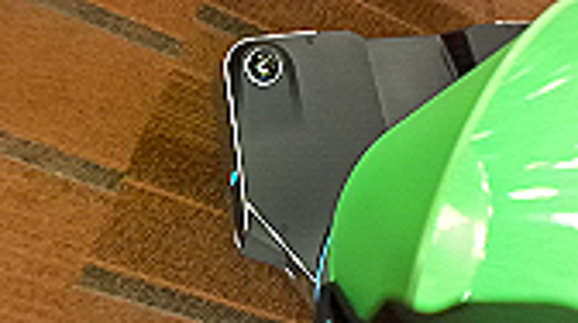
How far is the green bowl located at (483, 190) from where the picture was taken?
It's about 17.2 centimeters away.
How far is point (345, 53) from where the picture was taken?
It's about 48.9 centimeters away.
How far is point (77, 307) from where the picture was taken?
It's about 63.1 centimeters away.
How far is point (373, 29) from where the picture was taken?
It's about 83.4 centimeters away.
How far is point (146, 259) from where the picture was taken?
It's about 66.2 centimeters away.
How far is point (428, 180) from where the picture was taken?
It's about 9.9 centimeters away.
